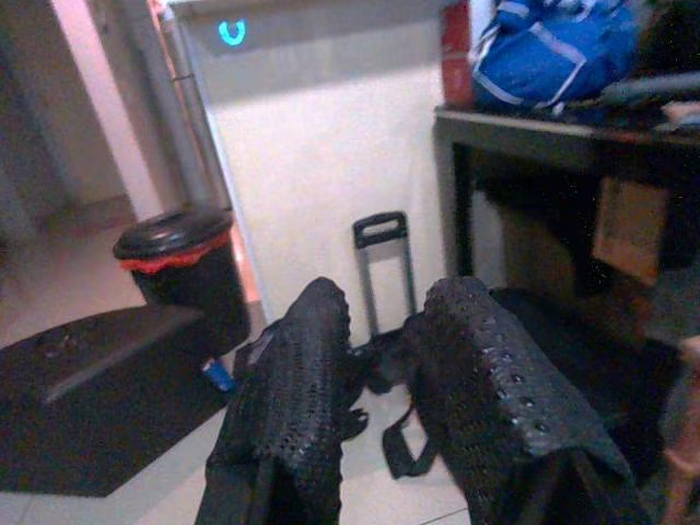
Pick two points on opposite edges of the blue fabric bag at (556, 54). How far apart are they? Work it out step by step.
True span ≈ 28.7 cm
Opposite edges: (471, 54), (634, 54)
Span in pixels = 634 - 471 = 163 px
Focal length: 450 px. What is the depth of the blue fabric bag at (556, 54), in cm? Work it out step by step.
Depth = focal length * true span / span in pixels = 450 * 28.7 / 163 = 79.2 cm
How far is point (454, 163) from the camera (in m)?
1.042
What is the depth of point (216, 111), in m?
1.000
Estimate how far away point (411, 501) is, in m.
0.862
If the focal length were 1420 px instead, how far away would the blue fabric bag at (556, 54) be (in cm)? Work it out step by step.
Depth = focal length * true span / span in pixels = 1420 * 28.7 / 163 = 250.0 cm
